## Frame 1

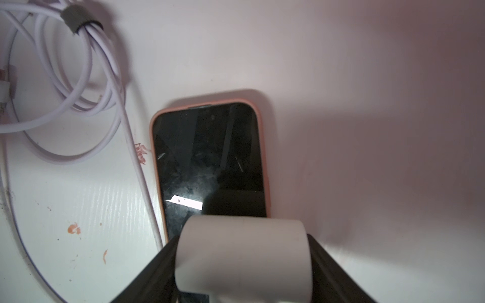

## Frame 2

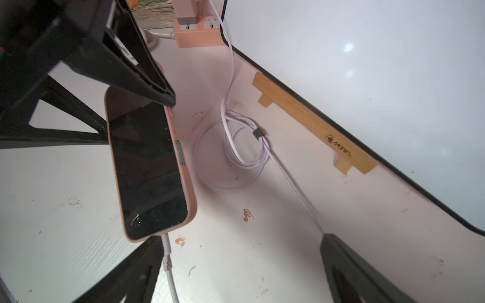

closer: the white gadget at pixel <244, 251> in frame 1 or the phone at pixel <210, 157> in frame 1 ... white gadget
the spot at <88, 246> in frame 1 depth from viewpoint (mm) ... 144
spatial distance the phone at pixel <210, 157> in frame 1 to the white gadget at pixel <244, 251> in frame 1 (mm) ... 56
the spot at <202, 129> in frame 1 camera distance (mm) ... 109
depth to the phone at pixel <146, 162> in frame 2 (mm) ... 146
